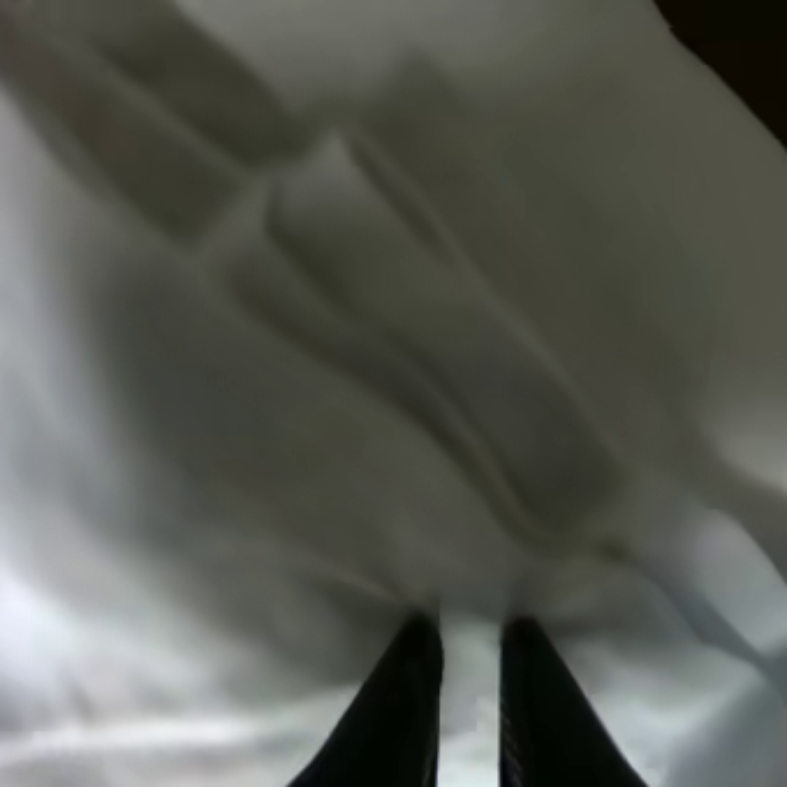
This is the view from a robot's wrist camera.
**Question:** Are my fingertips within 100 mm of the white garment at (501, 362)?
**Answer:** yes

